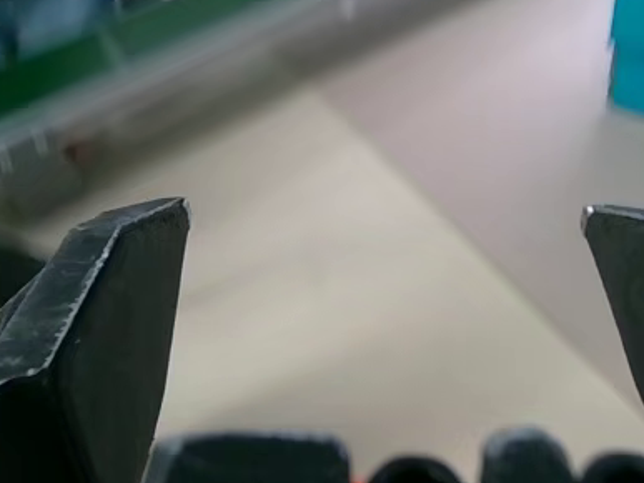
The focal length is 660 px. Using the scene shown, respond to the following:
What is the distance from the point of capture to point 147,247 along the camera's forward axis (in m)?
0.086

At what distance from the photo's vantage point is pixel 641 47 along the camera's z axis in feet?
1.172

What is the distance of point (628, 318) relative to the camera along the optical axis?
92mm

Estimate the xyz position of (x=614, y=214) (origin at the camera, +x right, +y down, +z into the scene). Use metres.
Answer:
(0.042, -0.004, 0.094)

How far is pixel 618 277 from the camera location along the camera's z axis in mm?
95

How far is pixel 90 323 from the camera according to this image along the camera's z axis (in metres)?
0.066

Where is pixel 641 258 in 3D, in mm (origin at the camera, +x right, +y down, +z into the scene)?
(43, 2, 88)

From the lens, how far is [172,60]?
0.412 metres

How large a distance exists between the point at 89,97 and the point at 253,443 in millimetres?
387

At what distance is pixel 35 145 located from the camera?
390 mm

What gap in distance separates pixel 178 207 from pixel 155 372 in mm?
27

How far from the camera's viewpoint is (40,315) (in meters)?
0.065

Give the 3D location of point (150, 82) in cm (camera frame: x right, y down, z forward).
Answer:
(-10.7, -10.0, 40.7)

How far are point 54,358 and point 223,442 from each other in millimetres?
19

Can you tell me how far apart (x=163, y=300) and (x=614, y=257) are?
0.212 ft

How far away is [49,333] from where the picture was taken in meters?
0.063
